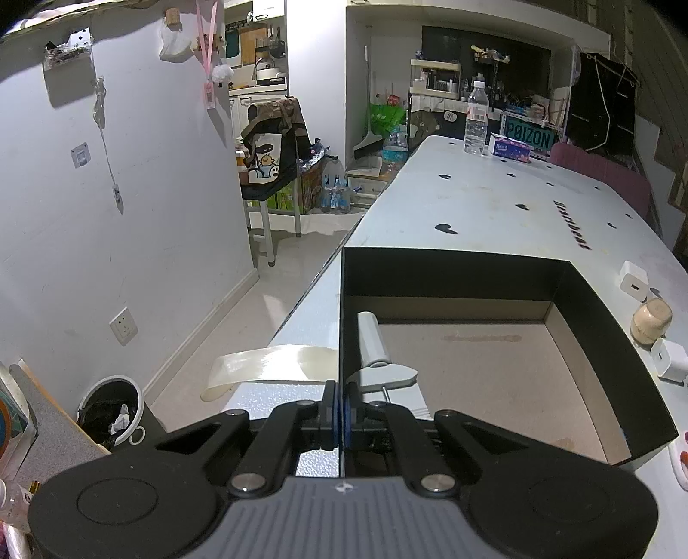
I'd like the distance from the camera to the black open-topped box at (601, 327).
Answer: About 0.178 m.
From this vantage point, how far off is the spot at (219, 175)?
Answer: About 1.069 m.
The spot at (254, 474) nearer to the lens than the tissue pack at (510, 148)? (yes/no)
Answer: Yes.
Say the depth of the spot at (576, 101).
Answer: About 1.145 m.
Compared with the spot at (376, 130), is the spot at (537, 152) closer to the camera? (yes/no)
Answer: Yes.
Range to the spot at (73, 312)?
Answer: About 0.636 m.
